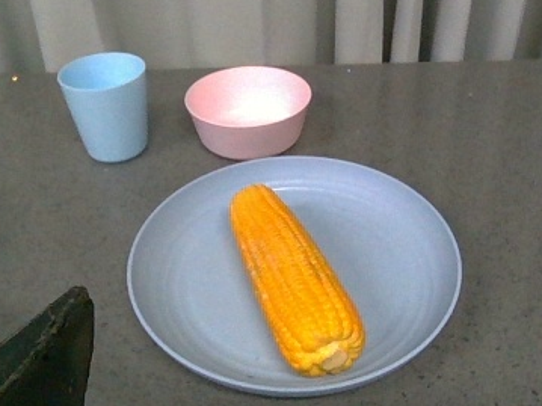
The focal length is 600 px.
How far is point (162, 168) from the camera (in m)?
0.554
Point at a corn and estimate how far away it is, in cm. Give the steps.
Location: (311, 316)
Edges: (256, 297), (327, 262)
Size in pixels = sqrt((327 - 256)**2 + (297 - 262)**2) = 79 px
Real size ~ 4.9 cm
Depth = focal length * real size / size in pixels = 600 * 4.9 / 79 = 37.2 cm
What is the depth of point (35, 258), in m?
0.452
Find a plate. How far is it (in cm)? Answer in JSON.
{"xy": [388, 245], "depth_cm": 45.2}
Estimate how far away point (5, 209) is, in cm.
50.3
